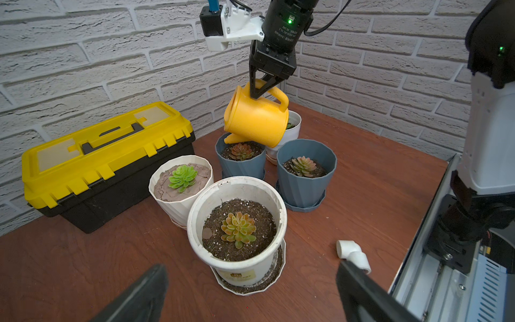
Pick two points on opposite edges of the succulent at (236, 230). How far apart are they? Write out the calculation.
Real span ≈ 5.7 cm
Opposite edges: (222, 230), (255, 230)
Span in the image = 255 - 222 = 33 px
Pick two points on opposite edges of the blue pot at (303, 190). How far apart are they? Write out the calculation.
Real span ≈ 16.9 cm
Opposite edges: (307, 139), (307, 208)
Span in the image = 208 - 139 = 69 px
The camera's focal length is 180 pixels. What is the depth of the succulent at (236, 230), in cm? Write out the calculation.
Distance from the camera = focal length * real span / span in the image = 180 * 5.7 / 33 = 31.1 cm
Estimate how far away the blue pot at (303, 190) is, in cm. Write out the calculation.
Distance from the camera = focal length * real span / span in the image = 180 * 16.9 / 69 = 44.1 cm
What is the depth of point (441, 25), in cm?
49.1
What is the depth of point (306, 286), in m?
0.353
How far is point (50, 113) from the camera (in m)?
0.453
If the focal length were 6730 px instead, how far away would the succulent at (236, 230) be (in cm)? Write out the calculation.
Distance from the camera = focal length * real span / span in the image = 6730 * 5.7 / 33 = 1162.5 cm
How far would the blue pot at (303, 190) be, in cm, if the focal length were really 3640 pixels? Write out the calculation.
Distance from the camera = focal length * real span / span in the image = 3640 * 16.9 / 69 = 891.5 cm
